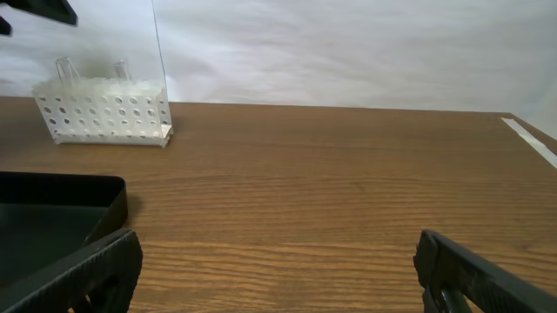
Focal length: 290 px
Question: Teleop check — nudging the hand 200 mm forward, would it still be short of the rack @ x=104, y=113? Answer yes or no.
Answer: yes

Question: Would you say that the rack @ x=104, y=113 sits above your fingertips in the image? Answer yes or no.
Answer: yes

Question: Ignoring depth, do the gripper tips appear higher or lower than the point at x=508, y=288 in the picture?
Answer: higher

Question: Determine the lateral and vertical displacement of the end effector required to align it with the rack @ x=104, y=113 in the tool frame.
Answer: left 27.1 cm, then down 6.9 cm

